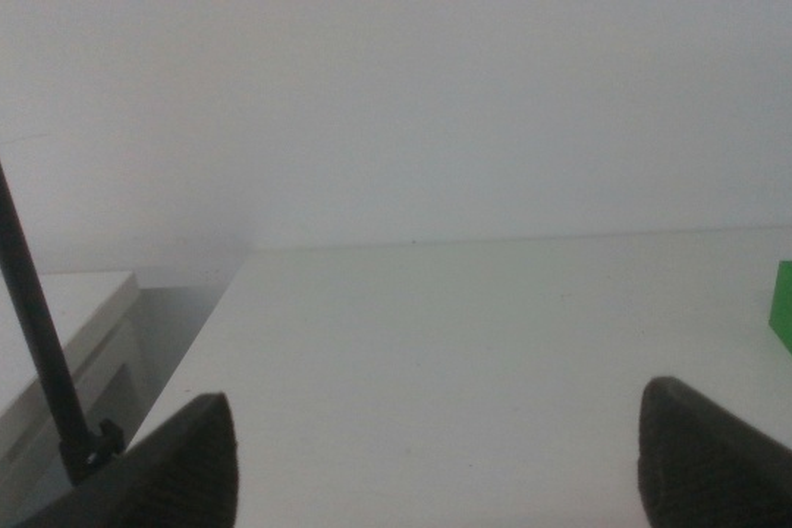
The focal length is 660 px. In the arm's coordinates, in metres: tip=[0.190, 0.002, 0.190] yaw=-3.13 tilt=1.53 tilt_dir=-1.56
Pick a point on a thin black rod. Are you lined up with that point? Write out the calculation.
Thin black rod: pixel (19, 279)
Where the gripper would land if lowered vertically: below the picture
Error right in the picture ≈ -0.251 m
Error up in the picture ≈ 0.272 m
Picture right, in the arm's axes = (cos(yaw), sin(yaw)) = (cos(-3.13), sin(-3.13)) = (-1.000, -0.012)
Picture up, in the arm's axes = (-sin(yaw), cos(yaw)) = (0.012, -1.000)
Move = error right · picture right + error up · picture up = -0.251 · (-1.000, -0.012) + 0.272 · (0.012, -1.000) = (0.254, -0.269) m
Target = tip + move = (0.190, 0.002) + (0.254, -0.269) = (0.444, -0.267) m
Length of the move = √(0.254² + (-0.269)²) = 0.370 m
Lined up (within 0.02 m)? 0.370 ≥ 0.02, so no
